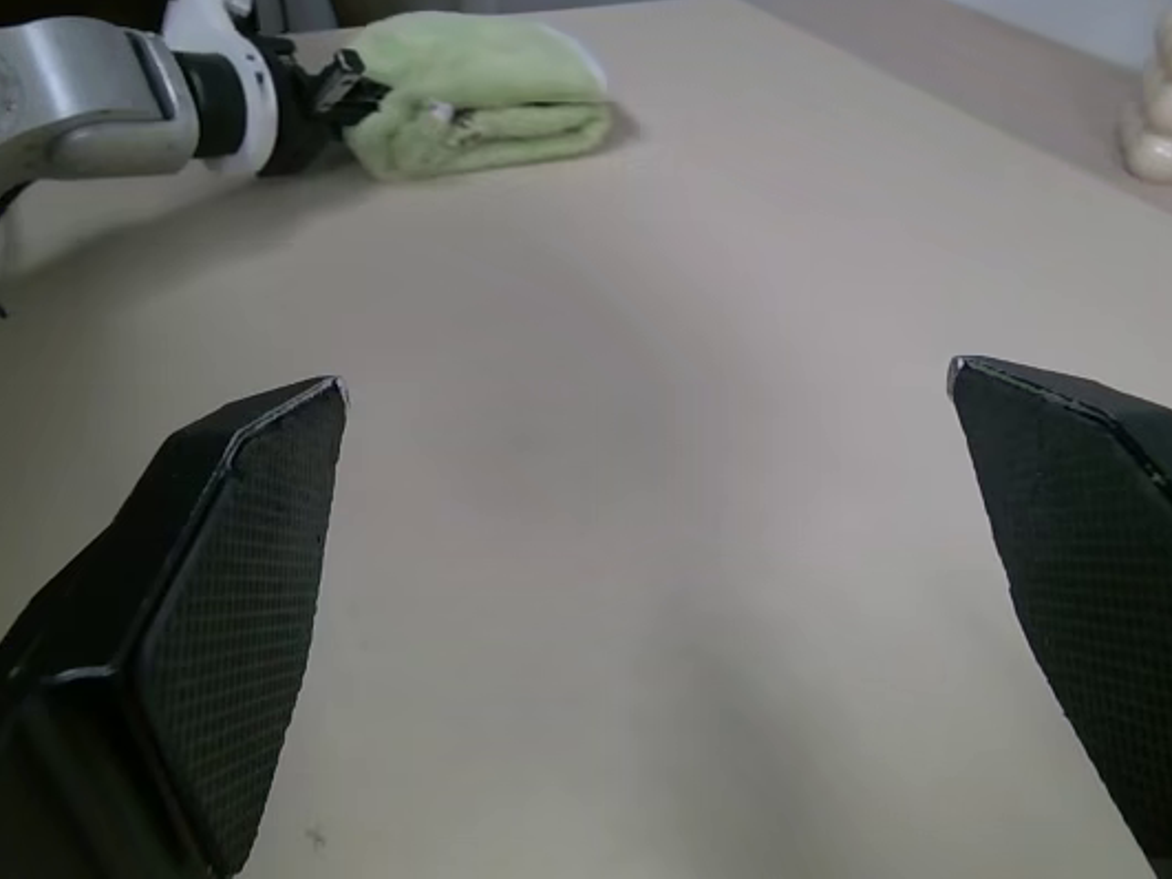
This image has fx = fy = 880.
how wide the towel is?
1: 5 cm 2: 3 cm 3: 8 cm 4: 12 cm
4
